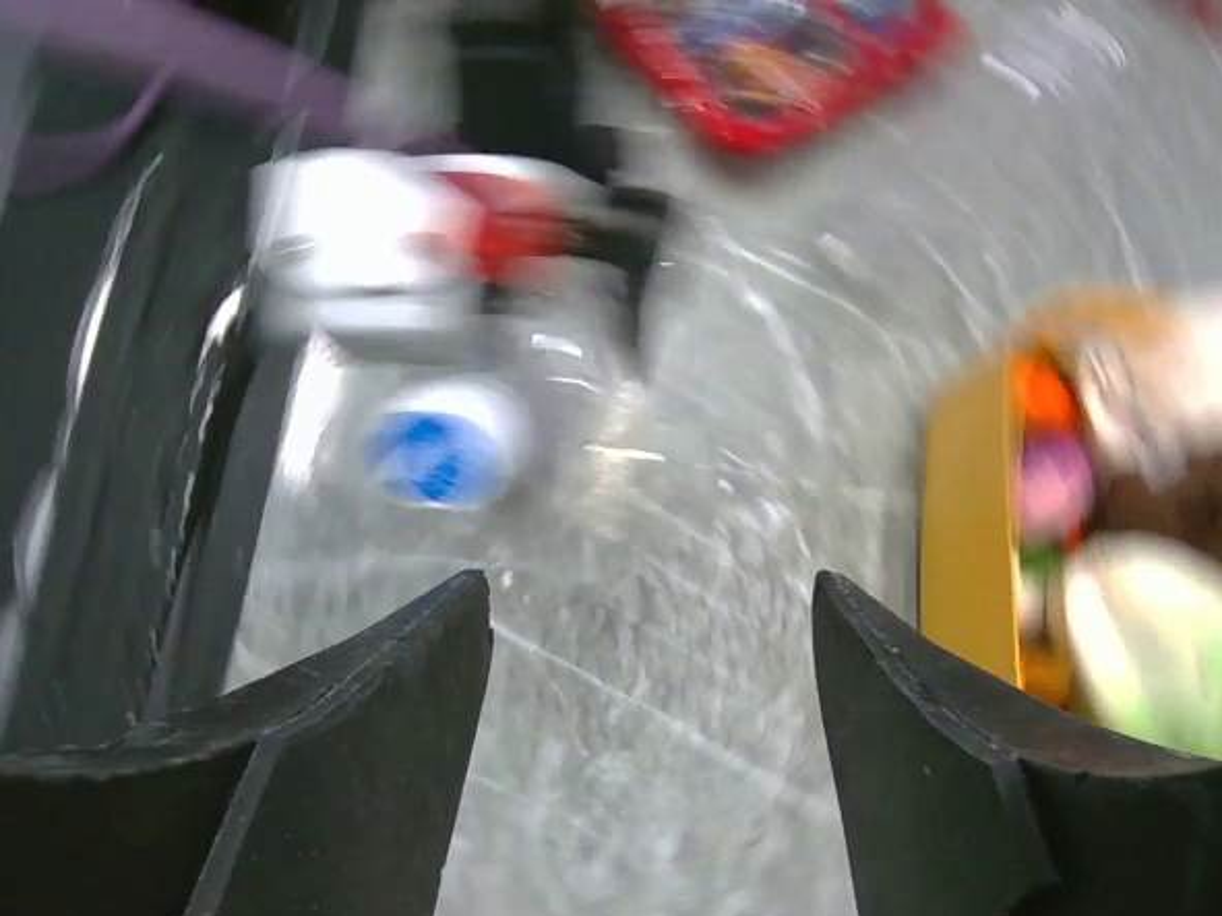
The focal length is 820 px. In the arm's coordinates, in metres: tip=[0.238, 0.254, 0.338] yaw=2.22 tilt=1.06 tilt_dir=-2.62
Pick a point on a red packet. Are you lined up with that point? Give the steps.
Red packet: at (759, 73)
Going straight down, the gripper lands at: (543, 617)
Error right in the image ≈ 0.119 m
Error up in the image ≈ 0.332 m
Image right, in the arm's axes = (cos(yaw), sin(yaw)) = (cos(2.22), sin(2.22)) = (-0.605, 0.797)
Image up, in the arm's axes = (-sin(yaw), cos(yaw)) = (-0.797, -0.605)
Move = error right × image right + error up × image up = 0.119 × (-0.605, 0.797) + 0.332 × (-0.797, -0.605) = (-0.337, -0.106) m
Goal = tip + move = (0.238, 0.254) + (-0.337, -0.106) = (-0.099, 0.148) m
Distance to move = √((-0.337)² + (-0.106)²) = 0.353 m
Lined up (within 0.02 m)? 0.353 ≥ 0.02, so no
